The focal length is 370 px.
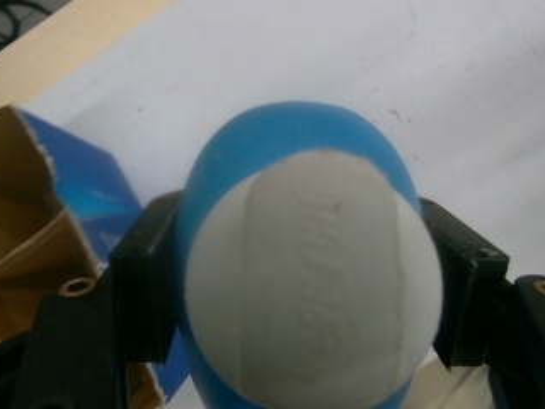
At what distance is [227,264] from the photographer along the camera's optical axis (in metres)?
0.07

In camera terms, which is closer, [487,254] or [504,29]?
[487,254]

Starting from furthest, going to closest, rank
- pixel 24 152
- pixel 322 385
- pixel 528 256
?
pixel 528 256, pixel 24 152, pixel 322 385

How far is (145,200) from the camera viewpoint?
0.41 meters

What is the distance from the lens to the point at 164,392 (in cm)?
24.8

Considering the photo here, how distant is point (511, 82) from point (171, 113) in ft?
1.24

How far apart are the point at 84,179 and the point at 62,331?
282mm

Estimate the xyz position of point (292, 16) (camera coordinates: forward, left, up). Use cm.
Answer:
(42.6, -2.2, 21.8)

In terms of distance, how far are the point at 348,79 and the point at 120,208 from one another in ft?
0.92

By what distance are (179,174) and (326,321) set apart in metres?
0.38

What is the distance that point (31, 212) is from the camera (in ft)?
1.24

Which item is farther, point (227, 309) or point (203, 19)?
point (203, 19)

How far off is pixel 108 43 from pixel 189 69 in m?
0.11

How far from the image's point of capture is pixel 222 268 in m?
0.07

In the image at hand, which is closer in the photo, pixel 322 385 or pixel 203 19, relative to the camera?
pixel 322 385

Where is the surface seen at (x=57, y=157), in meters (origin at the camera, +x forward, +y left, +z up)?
(0.281, 0.170, 0.037)

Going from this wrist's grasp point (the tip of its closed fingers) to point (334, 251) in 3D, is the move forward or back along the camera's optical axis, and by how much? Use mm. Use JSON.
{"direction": "back", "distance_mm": 50}

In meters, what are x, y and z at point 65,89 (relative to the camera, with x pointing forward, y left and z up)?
(0.431, 0.251, 0.140)

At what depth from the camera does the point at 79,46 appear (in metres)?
0.45

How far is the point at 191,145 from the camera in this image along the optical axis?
16.48 inches

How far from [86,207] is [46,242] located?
39 millimetres

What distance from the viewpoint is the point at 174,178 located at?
416 mm

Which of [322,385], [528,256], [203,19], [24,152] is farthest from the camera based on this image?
[203,19]

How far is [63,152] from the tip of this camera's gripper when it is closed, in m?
0.26

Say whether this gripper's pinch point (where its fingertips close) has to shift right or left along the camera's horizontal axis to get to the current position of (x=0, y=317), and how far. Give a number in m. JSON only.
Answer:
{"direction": "left", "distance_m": 0.210}

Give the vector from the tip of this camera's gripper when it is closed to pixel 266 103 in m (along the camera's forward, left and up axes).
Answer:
(0.306, 0.012, 0.122)

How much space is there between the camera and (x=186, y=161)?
1.369 feet
